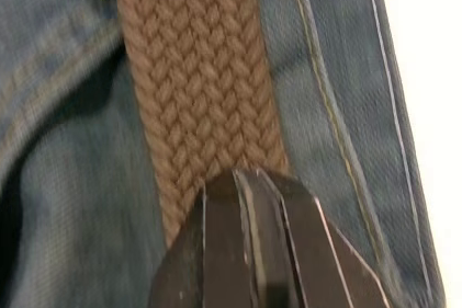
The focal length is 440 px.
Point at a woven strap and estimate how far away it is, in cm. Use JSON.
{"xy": [187, 0], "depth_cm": 9.4}
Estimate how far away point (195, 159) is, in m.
0.092
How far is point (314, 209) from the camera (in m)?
0.071
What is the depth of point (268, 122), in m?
0.097
